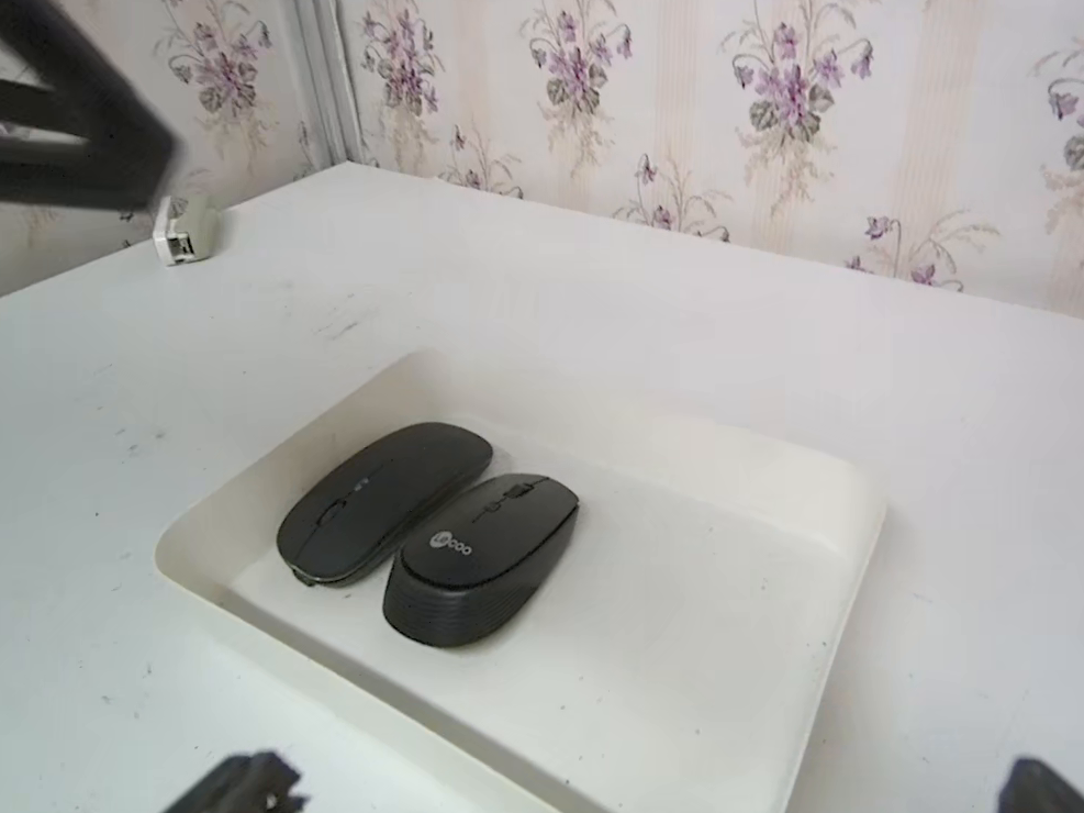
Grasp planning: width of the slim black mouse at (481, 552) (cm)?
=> About 5.5 centimeters.
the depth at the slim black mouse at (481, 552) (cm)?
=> About 31.6 centimeters.
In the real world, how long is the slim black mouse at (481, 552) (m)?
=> About 0.092 meters.
